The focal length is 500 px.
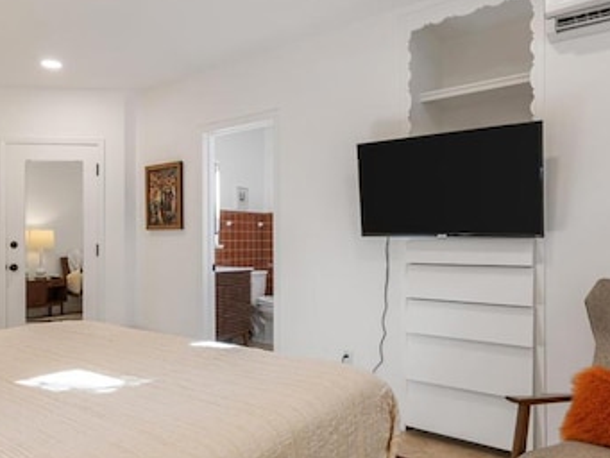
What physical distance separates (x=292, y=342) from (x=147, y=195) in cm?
198

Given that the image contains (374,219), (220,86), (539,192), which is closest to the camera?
(539,192)

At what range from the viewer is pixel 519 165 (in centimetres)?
256

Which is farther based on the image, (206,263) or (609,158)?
(206,263)

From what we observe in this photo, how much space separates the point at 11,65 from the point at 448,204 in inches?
133

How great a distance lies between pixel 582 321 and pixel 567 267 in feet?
0.87

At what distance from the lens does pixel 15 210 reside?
4242mm

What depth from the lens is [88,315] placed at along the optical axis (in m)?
4.38

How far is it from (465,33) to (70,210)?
140 inches

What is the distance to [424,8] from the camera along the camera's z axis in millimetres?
3019

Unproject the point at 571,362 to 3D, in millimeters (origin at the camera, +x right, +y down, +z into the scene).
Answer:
(1290, 660, 2603)

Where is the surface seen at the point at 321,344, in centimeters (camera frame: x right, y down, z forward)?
(9, 78, 336)

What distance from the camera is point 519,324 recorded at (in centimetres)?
270

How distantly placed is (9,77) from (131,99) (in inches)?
40.4

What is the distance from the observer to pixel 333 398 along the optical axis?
4.78ft

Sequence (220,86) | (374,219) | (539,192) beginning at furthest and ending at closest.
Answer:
(220,86) > (374,219) > (539,192)

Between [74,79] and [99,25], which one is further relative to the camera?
[74,79]

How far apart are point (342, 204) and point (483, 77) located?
1.18 meters

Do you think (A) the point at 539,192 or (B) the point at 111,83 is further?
(B) the point at 111,83

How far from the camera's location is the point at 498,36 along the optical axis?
128 inches

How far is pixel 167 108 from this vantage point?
429 cm

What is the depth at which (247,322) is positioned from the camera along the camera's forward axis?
506 cm

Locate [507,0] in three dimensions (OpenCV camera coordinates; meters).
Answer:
(1.06, -1.21, 2.83)
